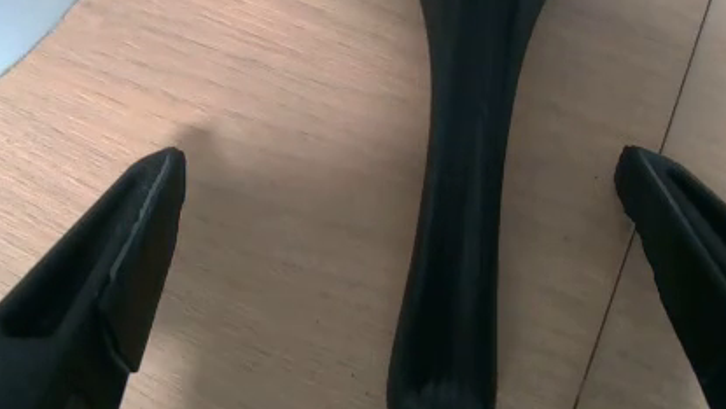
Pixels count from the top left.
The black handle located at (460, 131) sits 4.5 inches from the camera.
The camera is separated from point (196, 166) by 5.1 inches.
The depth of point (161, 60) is 5.4 inches.
